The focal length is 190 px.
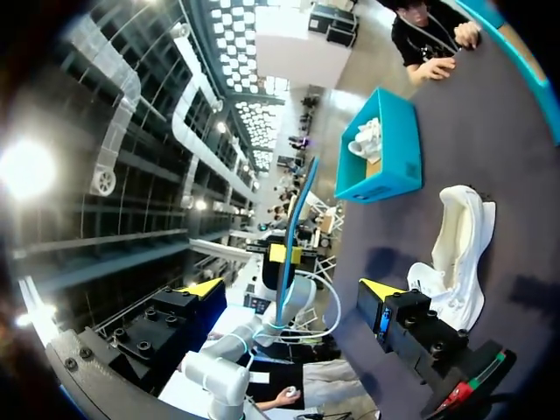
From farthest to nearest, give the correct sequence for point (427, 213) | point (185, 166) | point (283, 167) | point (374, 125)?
point (283, 167) > point (185, 166) > point (374, 125) > point (427, 213)

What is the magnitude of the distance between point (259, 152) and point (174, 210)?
4.35 metres

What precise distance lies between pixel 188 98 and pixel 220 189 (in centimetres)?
421.4

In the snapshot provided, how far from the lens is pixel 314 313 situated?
344.9 centimetres

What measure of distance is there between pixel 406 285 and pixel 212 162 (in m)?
7.25

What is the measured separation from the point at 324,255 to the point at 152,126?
17.498ft

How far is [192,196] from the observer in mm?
6102

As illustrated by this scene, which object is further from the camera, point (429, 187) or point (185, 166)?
point (185, 166)

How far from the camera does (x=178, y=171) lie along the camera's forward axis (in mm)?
5123

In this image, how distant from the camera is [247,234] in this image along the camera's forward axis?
296.77 inches

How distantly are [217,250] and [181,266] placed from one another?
157.9cm

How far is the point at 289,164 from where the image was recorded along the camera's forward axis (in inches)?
289.61

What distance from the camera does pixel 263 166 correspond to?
792.3 cm

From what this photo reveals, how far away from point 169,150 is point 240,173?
362.4cm

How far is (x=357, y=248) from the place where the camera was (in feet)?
2.48

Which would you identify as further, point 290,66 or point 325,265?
point 290,66

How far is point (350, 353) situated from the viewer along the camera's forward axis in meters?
0.54

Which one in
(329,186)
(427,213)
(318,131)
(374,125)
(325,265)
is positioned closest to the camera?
(427,213)

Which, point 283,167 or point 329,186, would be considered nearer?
point 329,186

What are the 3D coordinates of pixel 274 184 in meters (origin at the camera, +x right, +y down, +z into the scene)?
(-0.742, -1.268, 7.451)

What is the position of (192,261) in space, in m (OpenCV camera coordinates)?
(-3.990, 1.845, 6.468)

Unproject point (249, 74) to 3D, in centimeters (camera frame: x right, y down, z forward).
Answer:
(-154.7, -509.2, 513.4)

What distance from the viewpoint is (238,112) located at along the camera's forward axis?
682.6cm
